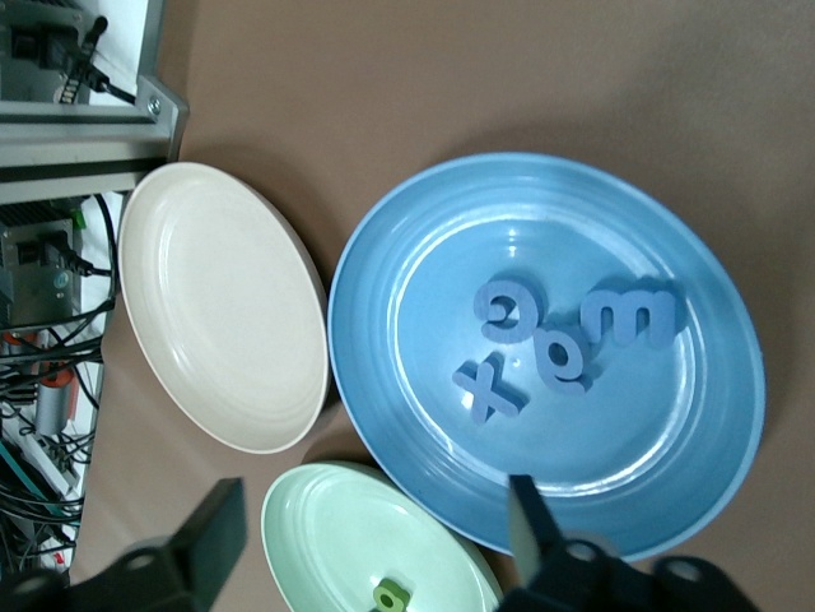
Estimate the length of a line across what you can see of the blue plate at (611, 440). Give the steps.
True size ≈ 19.2 cm
Edges: (329, 341), (763, 368)
Size in pixels = sqrt((763 - 329)^2 + (368 - 341)^2) = 435 px
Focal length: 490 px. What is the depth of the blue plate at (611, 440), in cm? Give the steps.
Distance = focal length * true size / size in pixels = 490 * 19.2 / 435 = 21.6 cm
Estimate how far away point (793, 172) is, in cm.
16.8
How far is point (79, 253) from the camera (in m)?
0.42
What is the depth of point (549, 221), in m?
0.21
